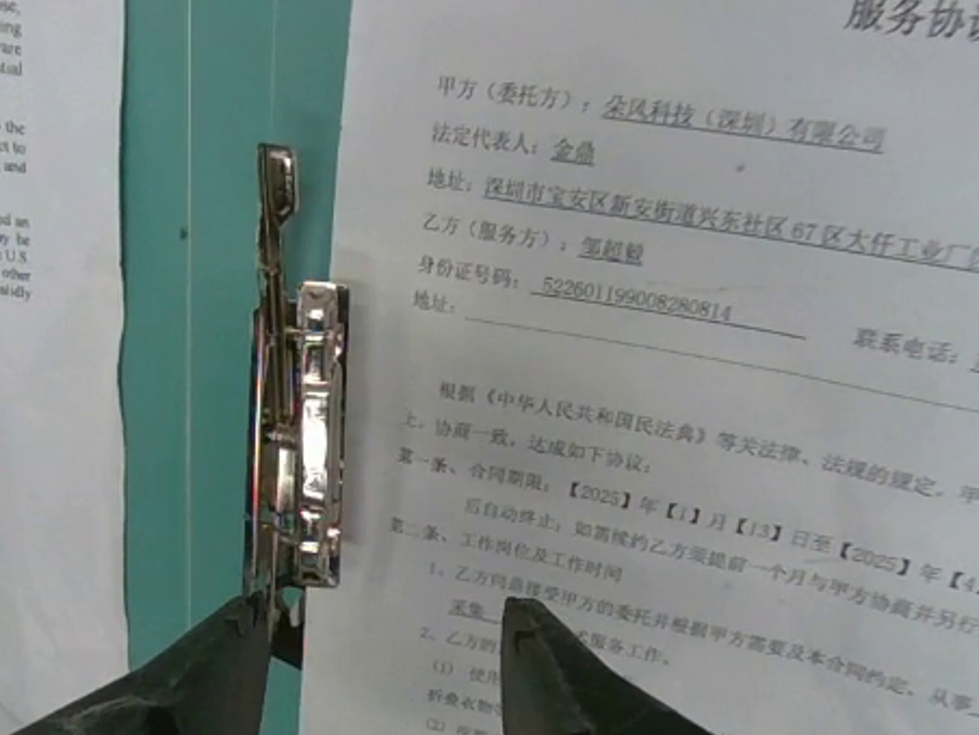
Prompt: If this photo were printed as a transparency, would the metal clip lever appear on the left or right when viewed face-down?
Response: Right

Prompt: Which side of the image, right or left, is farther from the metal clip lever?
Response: Right

